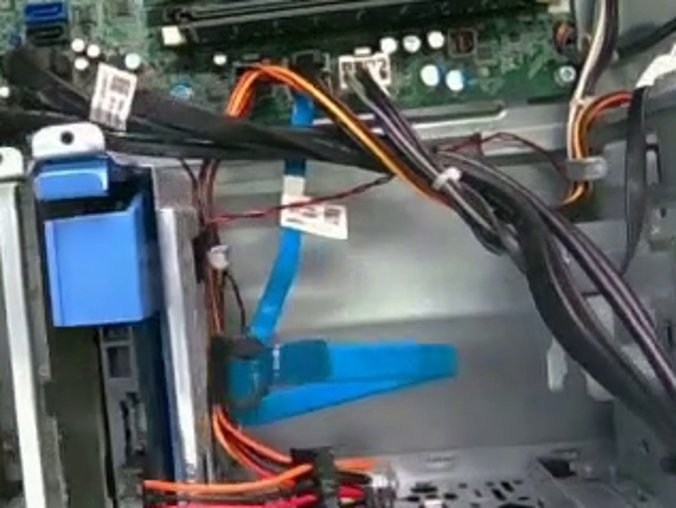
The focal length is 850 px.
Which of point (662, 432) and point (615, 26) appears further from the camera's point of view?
point (615, 26)

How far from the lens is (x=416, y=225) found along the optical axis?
359mm

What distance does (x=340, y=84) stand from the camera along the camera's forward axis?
0.32 metres

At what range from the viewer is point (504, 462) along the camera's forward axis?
362 millimetres

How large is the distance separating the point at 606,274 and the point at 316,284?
12.8cm

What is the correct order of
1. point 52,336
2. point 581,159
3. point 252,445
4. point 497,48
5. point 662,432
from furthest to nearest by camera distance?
1. point 497,48
2. point 581,159
3. point 252,445
4. point 662,432
5. point 52,336

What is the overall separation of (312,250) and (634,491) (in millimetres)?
150

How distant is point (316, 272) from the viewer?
0.36 m

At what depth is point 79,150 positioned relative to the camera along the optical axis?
19.2 cm

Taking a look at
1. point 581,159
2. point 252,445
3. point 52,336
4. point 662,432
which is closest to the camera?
point 52,336

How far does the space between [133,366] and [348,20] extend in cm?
17.5

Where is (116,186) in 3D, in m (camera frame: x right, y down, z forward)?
(-0.054, -0.016, 0.202)

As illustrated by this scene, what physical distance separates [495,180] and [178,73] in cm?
13.1

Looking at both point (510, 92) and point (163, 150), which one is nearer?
point (163, 150)

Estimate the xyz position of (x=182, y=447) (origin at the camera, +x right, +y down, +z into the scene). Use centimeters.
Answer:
(-3.9, 4.8, 21.0)

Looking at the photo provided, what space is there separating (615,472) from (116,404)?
0.22 meters

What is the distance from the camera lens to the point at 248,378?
25.2cm

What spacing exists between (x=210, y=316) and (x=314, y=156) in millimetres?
64

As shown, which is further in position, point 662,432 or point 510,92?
point 510,92

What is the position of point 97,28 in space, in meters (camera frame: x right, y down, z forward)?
(-0.096, -0.091, 0.328)

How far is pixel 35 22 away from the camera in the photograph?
32.0cm

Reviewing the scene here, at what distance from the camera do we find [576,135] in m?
0.32

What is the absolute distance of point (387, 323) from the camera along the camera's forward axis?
0.36m
